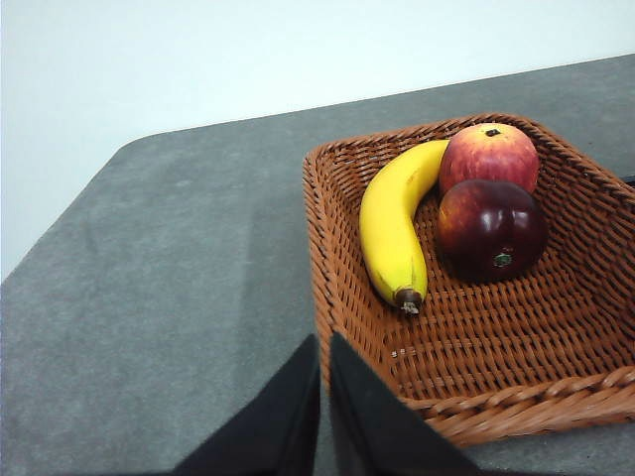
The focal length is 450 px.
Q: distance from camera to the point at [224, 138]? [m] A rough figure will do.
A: The point at [224, 138] sits about 0.65 m away.
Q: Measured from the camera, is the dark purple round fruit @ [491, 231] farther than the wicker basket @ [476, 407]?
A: yes
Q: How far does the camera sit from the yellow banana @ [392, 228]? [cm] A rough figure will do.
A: The camera is 29 cm from the yellow banana @ [392, 228].
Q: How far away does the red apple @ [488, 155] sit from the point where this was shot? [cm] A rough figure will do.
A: 31 cm or so.
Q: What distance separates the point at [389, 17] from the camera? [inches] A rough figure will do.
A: I'd estimate 26 in.
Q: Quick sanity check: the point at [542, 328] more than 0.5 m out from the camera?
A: no
